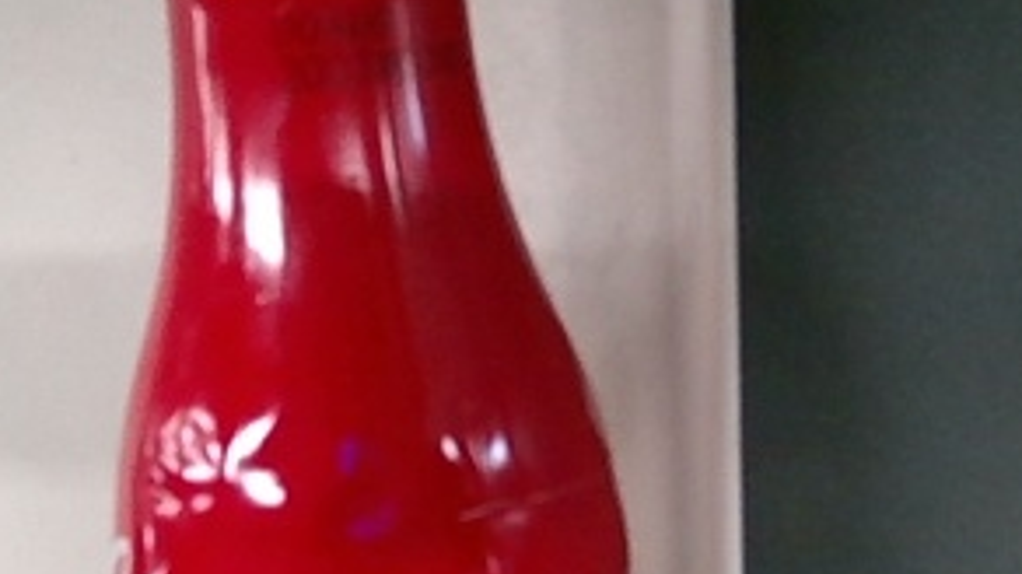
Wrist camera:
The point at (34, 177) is 0.000 meters above the table.
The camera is 0.184 meters above the table.
